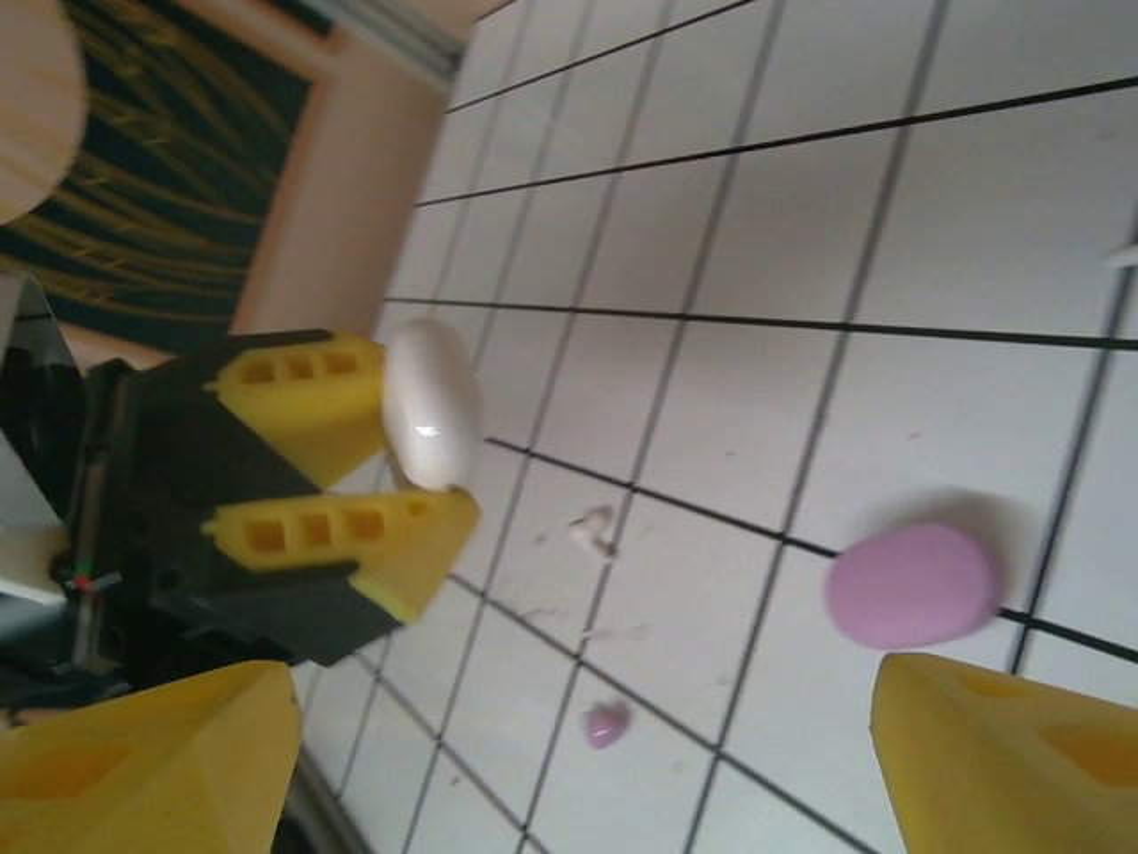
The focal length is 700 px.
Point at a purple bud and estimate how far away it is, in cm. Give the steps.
Position in the image: (607, 725)
Endpoints: (586, 727), (628, 723)
Apparent size = √((628 − 586)² + (727 − 723)²) = 42 px
True size ≈ 2.3 cm
Depth = focal length × true size / apparent size = 700 × 2.3 / 42 = 38.3 cm
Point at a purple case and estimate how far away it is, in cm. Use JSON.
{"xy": [911, 584], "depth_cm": 24.7}
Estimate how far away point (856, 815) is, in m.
0.26
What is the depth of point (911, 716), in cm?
8.3
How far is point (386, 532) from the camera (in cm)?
17.7
